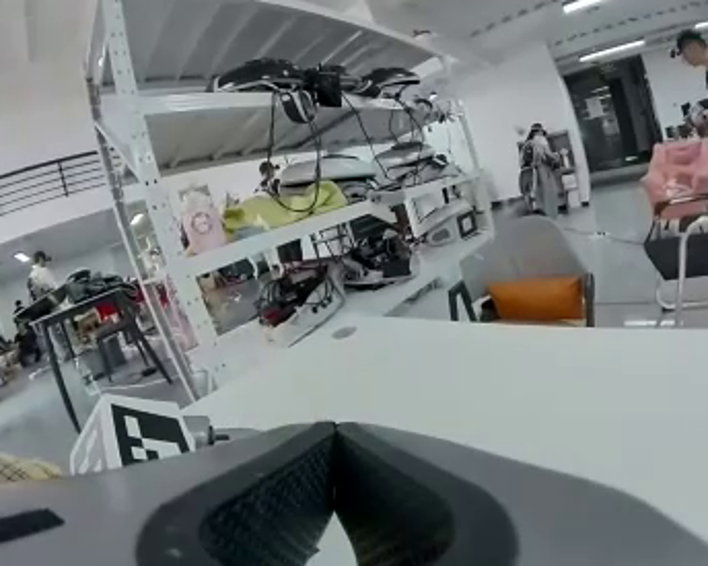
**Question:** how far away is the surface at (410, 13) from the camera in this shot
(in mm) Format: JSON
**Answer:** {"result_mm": 2599}

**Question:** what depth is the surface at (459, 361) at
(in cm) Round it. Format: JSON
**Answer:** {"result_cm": 48}

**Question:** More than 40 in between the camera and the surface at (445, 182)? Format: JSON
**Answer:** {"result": true}

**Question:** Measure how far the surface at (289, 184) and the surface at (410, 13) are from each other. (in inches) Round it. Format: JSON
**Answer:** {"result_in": 114}

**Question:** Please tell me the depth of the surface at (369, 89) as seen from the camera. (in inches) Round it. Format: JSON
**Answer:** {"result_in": 44}

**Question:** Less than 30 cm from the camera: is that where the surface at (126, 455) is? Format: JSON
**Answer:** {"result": true}

